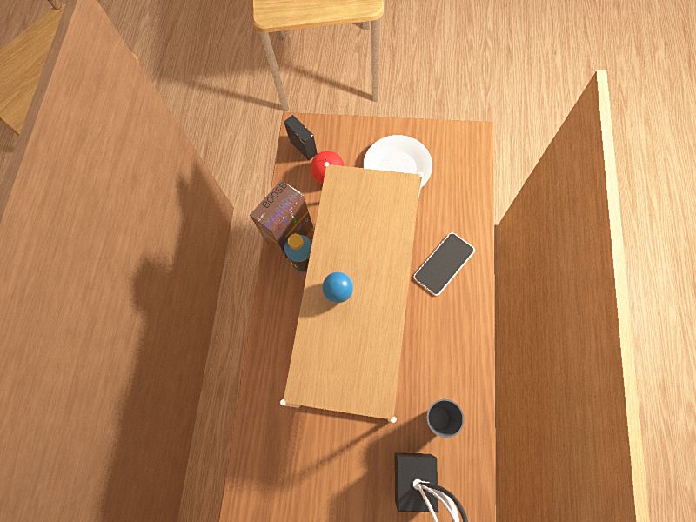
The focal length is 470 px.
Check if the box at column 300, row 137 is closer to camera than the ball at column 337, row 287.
no
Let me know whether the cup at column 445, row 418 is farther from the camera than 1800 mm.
no
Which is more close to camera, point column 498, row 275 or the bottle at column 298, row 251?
the bottle at column 298, row 251
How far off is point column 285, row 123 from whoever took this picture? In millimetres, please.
1107 mm
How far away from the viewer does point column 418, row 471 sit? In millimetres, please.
839 mm
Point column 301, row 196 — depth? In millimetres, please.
957 mm
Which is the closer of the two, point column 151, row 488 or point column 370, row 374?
point column 370, row 374
